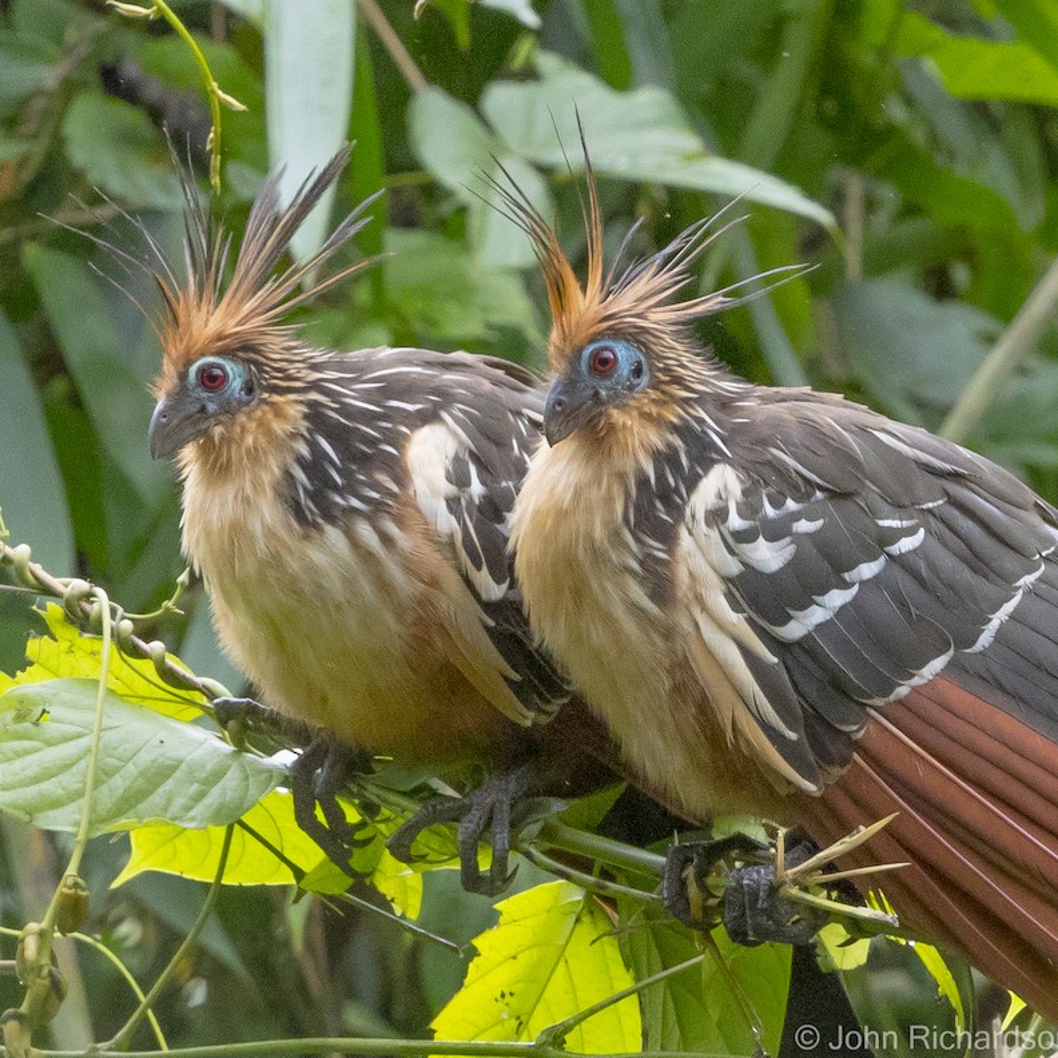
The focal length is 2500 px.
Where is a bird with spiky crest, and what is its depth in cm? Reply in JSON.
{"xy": [362, 529], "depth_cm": 116.8}
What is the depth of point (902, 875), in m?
1.069
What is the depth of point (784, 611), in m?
1.108
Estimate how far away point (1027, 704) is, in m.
1.102
